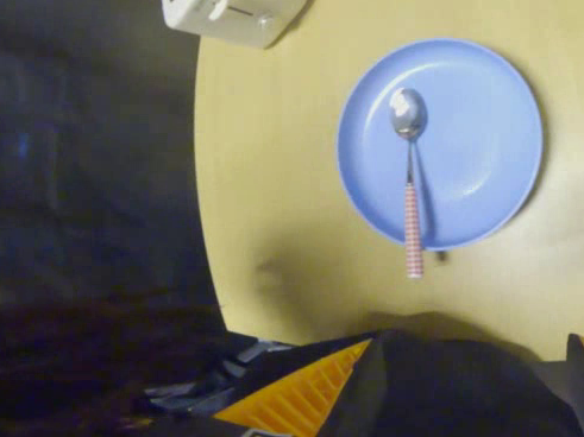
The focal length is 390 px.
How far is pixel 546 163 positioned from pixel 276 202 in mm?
332

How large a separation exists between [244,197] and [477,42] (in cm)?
38.1

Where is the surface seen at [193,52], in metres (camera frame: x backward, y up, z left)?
(-0.942, 0.470, 0.313)

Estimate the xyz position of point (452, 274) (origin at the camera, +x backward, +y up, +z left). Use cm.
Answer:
(-34.0, -6.3, -14.7)

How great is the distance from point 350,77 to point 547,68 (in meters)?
0.22

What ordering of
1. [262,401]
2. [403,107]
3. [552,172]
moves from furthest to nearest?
1. [403,107]
2. [552,172]
3. [262,401]

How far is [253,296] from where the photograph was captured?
57.3 centimetres

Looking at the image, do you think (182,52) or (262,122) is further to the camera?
(182,52)

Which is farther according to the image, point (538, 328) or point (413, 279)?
point (413, 279)

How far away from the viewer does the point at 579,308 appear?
0.836 feet

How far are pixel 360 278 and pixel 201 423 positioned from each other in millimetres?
347

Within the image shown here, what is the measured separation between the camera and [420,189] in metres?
0.35

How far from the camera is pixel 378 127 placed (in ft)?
1.22

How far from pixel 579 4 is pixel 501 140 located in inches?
6.65

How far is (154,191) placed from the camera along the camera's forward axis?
1.00m

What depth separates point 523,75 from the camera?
0.888 ft

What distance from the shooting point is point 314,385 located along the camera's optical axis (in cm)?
12.1

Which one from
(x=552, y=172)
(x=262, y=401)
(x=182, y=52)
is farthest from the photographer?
(x=182, y=52)

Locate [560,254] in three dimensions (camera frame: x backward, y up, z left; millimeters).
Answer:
(-264, -39, -217)

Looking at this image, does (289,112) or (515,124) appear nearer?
(515,124)

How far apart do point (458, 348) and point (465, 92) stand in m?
0.28

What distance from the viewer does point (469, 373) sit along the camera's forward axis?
283mm

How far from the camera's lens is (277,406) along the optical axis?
0.11 metres
